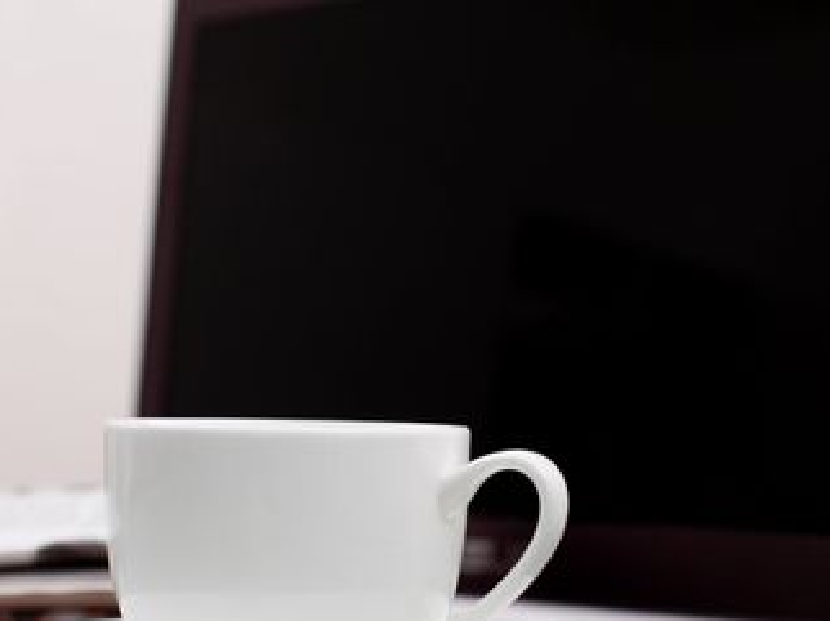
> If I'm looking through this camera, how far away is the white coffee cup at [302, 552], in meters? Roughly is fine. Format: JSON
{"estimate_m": 0.63}
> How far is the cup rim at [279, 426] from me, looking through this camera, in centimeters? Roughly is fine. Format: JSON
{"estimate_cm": 63}
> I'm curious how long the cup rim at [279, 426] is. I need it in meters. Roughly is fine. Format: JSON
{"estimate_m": 0.09}
